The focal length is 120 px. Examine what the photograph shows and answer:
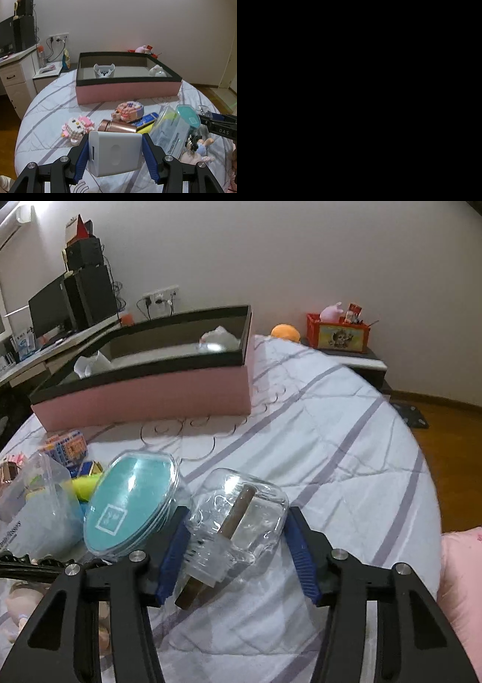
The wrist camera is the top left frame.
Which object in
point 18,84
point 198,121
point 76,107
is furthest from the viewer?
point 18,84

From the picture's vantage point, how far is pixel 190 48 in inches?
62.27

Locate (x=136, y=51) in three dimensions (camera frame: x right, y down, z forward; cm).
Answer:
(21.4, -54.4, 133.3)

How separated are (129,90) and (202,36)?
7.239 feet

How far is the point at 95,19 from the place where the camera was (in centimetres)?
109.9

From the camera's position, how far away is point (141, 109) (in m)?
0.210

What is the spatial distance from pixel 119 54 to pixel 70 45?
3.453 feet

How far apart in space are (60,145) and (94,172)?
0.341 ft

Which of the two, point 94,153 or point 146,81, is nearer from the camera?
point 94,153

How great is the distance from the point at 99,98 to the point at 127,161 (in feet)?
0.593

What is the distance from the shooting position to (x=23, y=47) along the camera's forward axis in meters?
0.771

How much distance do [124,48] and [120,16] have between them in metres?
0.426

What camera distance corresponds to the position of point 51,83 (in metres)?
0.312

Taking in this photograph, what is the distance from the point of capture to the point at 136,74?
398 mm

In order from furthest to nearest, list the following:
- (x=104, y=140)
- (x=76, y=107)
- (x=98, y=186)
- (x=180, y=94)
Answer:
(x=180, y=94)
(x=76, y=107)
(x=98, y=186)
(x=104, y=140)

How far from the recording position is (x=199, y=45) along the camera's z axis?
5.144 feet

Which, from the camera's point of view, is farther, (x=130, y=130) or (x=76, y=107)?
(x=76, y=107)

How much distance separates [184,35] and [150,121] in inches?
73.29

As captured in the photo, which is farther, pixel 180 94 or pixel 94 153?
pixel 180 94

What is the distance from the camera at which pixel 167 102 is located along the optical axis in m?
0.285

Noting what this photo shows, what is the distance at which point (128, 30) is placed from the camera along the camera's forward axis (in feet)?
4.157

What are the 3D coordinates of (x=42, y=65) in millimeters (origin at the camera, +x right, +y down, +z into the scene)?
(-867, -380, 1104)

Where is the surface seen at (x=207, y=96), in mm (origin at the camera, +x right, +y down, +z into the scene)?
(1771, -38, 1824)
